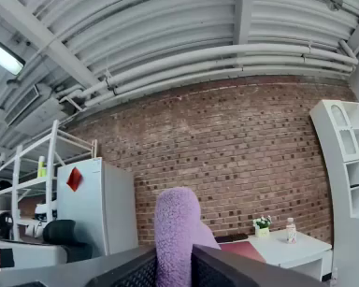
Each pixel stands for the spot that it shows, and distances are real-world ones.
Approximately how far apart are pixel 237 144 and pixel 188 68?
984mm

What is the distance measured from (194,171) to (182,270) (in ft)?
4.454

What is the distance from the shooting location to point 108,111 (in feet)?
6.315

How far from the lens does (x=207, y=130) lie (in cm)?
153.6

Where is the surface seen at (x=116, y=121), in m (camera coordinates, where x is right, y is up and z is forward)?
(-0.837, 0.321, 1.827)

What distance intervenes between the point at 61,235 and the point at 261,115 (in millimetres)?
2115

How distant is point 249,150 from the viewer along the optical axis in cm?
138.1

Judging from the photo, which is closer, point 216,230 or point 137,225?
point 216,230

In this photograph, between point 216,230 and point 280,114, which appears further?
point 280,114

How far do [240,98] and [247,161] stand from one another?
75.8 cm

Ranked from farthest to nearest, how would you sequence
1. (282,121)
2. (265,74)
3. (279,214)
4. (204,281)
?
(265,74), (282,121), (279,214), (204,281)

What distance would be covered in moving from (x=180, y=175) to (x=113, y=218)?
759 mm

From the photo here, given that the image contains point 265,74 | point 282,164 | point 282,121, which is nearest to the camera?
point 282,164

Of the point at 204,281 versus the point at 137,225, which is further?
the point at 137,225

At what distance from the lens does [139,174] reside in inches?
58.90

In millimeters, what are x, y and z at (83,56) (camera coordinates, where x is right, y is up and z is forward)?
(-1194, 1171, 1538)

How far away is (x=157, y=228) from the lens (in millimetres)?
85

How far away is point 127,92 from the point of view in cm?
169.4

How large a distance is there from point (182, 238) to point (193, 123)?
1.551 metres

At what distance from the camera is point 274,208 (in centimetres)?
112.3

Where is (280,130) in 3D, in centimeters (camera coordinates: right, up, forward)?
(110.9, 18.5, 139.4)

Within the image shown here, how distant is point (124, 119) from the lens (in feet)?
5.925

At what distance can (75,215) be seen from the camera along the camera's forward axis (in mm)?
822
